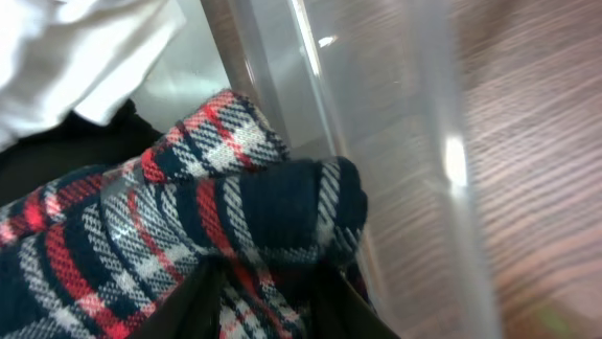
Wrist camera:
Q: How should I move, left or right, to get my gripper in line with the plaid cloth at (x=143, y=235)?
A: left
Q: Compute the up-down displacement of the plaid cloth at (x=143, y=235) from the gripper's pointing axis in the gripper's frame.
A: up by 0.5 inches
